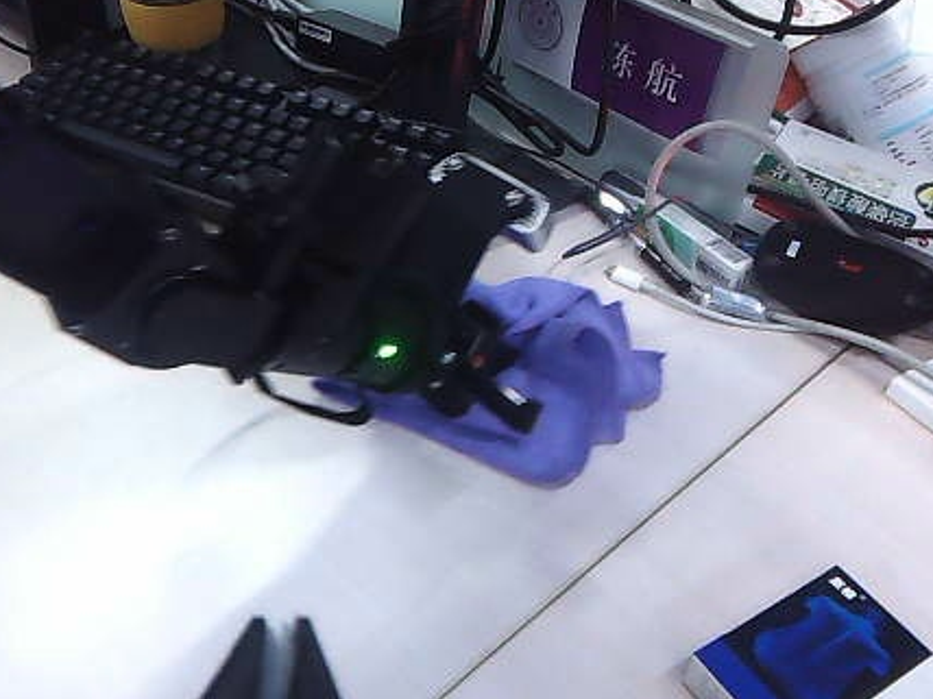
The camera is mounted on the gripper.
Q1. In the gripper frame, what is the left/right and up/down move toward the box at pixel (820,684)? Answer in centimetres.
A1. right: 19.9 and down: 30.5

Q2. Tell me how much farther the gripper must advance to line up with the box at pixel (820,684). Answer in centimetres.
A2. 20.9

